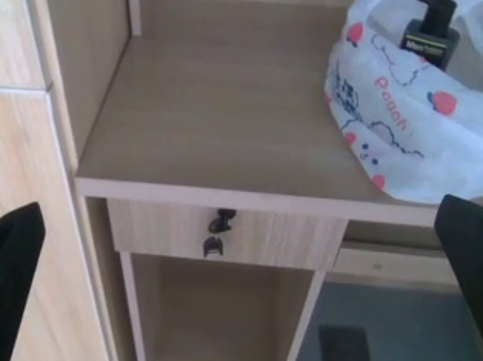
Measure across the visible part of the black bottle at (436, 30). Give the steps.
Physical span ≈ 5.7 cm
Endpoints: (411, 21), (459, 39)
Span in the image = √((459 − 411)² + (39 − 21)²) = 51 px
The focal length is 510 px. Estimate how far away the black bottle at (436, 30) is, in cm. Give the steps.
Distance = focal length × physical span ÷ span in the image = 510 × 5.7 ÷ 51 = 57.0 cm
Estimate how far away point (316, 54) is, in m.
0.70
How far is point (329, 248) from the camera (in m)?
0.60
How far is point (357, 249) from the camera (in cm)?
60.2
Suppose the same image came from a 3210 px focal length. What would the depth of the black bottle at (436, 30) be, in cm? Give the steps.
Distance = focal length × physical span ÷ span in the image = 3210 × 5.7 ÷ 51 = 358.8 cm
